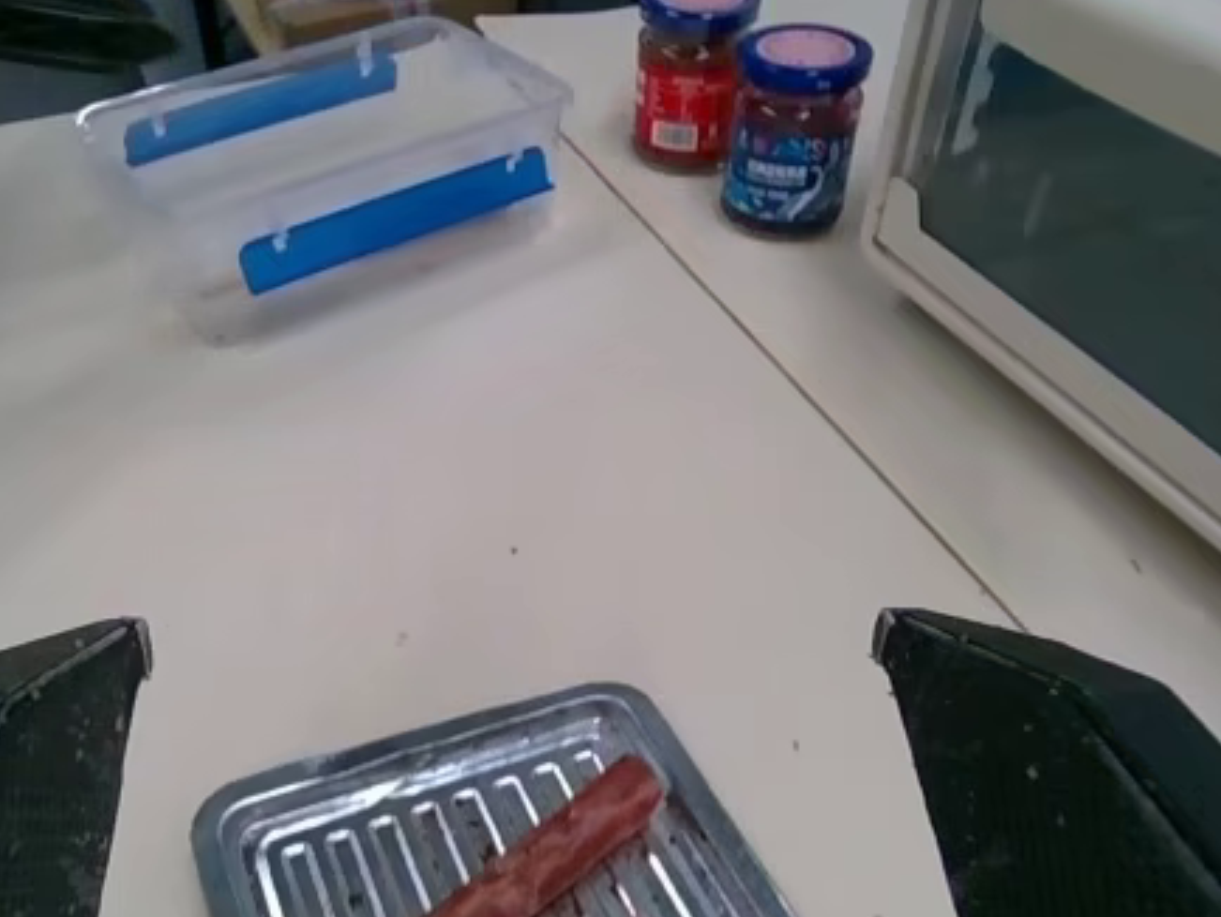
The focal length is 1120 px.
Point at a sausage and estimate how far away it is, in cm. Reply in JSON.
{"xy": [544, 867], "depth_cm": 27.5}
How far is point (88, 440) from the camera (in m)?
0.427
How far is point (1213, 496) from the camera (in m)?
0.334
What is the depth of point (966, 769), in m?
0.088
